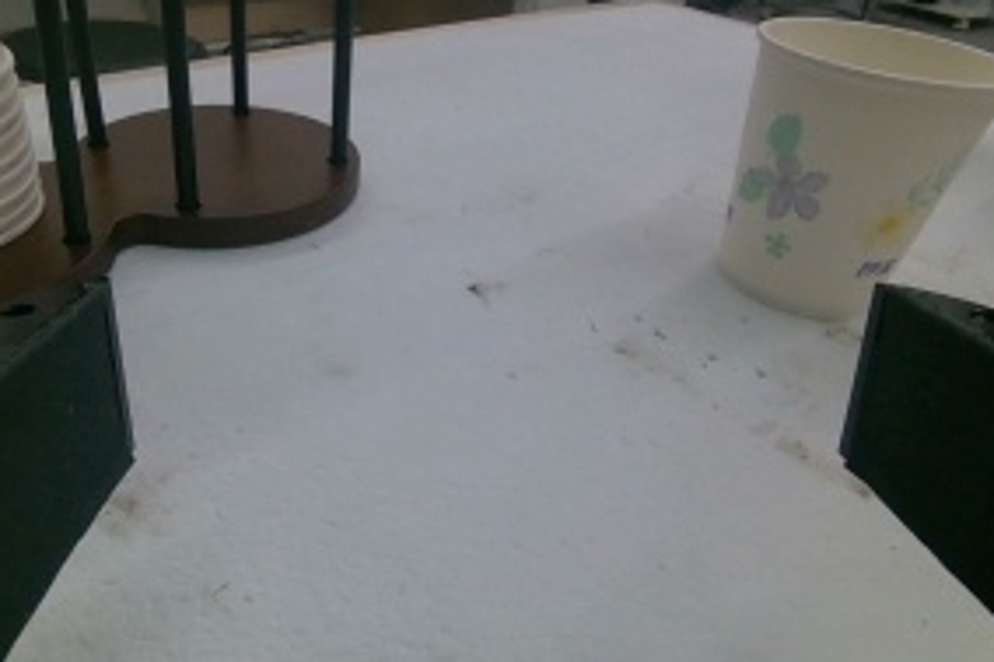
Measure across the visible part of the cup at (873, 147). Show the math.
True span ≈ 9.9 cm
Edges: (842, 321), (896, 28)
Span in the image = √((896 − 842)² + (321 − 28)²) = 298 px
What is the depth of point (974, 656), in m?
0.147
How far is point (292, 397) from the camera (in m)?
0.193
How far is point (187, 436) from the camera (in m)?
0.179
